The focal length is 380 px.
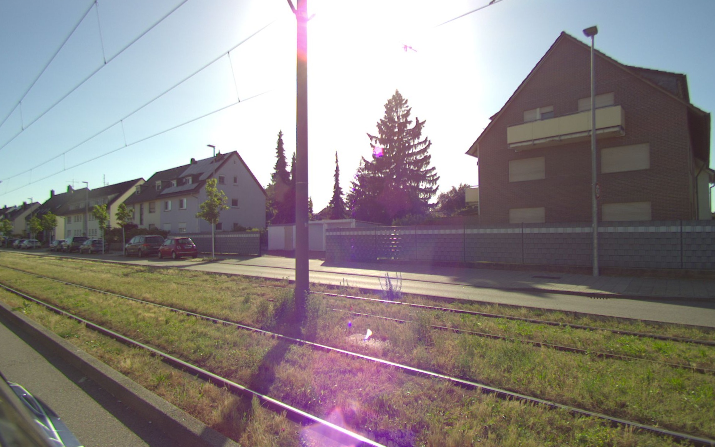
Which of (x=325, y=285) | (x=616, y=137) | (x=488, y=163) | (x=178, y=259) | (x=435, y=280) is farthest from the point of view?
(x=178, y=259)

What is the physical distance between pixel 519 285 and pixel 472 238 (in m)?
4.77

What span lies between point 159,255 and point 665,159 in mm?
30519

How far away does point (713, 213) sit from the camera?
29.9 meters

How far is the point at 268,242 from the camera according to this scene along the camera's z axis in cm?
3326

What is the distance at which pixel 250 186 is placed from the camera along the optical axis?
161ft

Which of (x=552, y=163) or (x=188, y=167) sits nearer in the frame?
(x=552, y=163)

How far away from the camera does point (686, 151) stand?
1736 centimetres

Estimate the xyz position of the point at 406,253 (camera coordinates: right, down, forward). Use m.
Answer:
(2.46, 1.46, 19.38)

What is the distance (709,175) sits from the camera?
29948 millimetres

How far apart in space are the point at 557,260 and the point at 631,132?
8.59m

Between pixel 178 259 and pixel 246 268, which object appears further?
pixel 178 259

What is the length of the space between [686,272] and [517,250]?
5301 millimetres

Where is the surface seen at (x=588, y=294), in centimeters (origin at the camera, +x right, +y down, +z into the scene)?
(644, 193, 1084)

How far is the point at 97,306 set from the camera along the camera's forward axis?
27.2 feet

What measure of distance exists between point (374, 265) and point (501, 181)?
9.20 metres

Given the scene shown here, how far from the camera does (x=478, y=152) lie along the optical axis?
23.9 metres

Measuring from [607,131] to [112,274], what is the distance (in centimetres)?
2345

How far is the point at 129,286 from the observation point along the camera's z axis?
1176cm

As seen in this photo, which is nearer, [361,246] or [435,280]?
[435,280]

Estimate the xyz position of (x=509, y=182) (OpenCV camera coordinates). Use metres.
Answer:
(8.87, -2.31, 22.57)

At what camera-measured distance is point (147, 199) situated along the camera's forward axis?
2057 inches

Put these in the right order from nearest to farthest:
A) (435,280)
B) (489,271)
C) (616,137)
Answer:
(435,280), (489,271), (616,137)
